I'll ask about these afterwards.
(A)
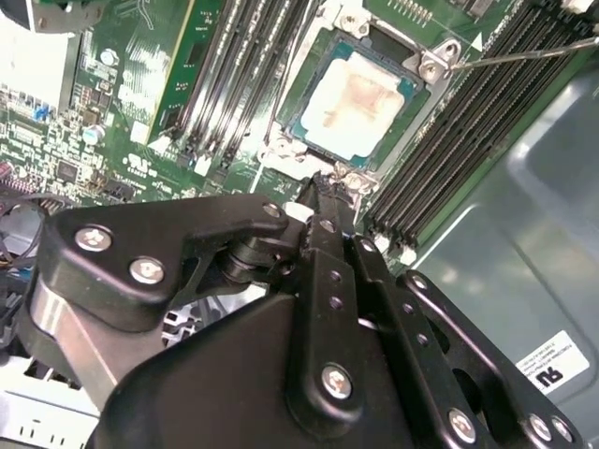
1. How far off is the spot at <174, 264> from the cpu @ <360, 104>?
144 mm
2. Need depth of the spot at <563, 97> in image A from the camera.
189 mm
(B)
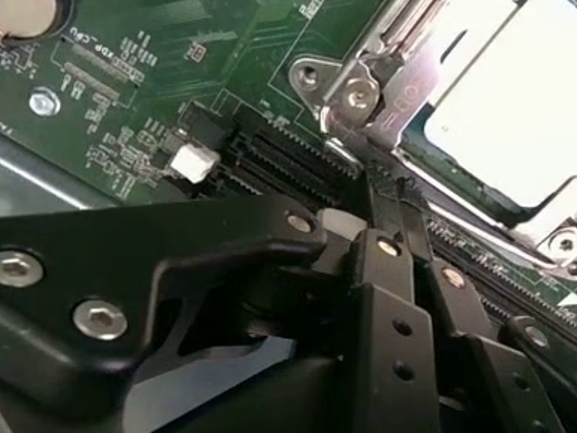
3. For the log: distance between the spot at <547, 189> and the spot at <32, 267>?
121 mm
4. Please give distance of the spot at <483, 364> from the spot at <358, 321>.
22 mm
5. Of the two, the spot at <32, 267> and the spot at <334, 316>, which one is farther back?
The spot at <334, 316>
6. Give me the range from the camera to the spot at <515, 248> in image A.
178 mm
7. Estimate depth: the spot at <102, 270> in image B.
80 mm
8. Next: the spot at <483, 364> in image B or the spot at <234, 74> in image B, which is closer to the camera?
The spot at <483, 364> in image B
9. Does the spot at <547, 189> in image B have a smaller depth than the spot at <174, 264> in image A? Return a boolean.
False
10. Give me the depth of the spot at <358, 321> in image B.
89 mm
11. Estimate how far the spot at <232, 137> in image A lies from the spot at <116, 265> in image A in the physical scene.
150 mm
